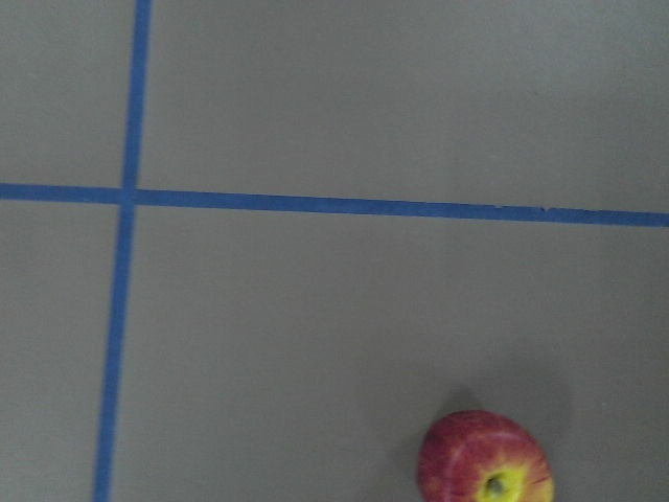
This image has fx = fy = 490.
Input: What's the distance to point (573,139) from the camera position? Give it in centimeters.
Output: That's 32.9 cm.
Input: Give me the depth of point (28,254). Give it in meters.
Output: Close to 0.307 m.
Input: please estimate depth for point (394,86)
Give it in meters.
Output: Point (394,86) sits about 0.327 m away.
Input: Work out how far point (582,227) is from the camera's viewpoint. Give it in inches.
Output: Approximately 12.9 in.
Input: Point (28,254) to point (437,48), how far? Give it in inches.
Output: Approximately 11.7 in.
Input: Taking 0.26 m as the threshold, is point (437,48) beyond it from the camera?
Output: yes
